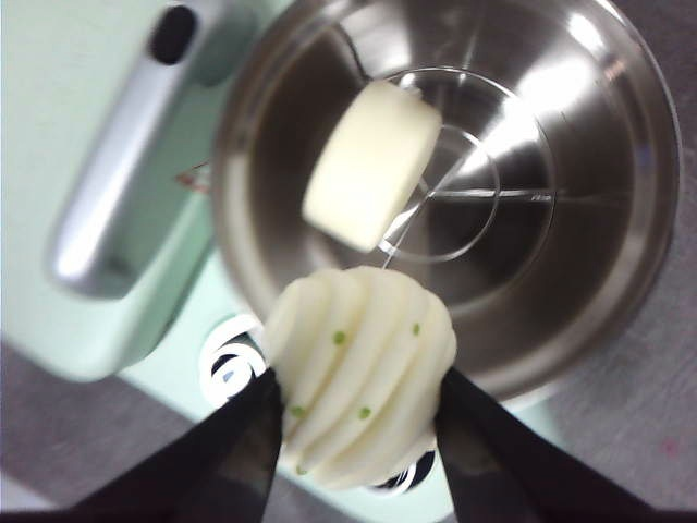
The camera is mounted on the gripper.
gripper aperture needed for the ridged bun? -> 4.1 centimetres
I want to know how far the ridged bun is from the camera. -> 10.9 centimetres
